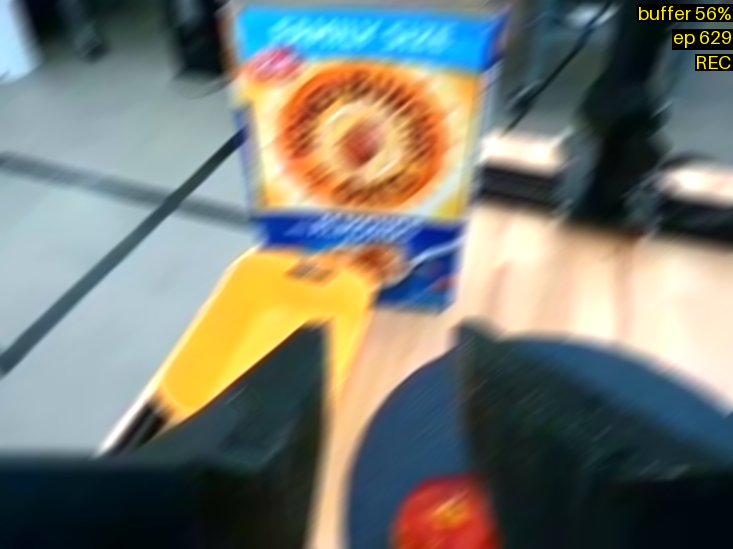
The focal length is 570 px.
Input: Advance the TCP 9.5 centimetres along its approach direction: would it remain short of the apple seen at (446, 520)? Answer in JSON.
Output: {"estimate": true}
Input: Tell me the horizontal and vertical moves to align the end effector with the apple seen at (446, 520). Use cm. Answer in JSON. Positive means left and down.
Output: {"left_cm": -5.3, "down_cm": 23.8}
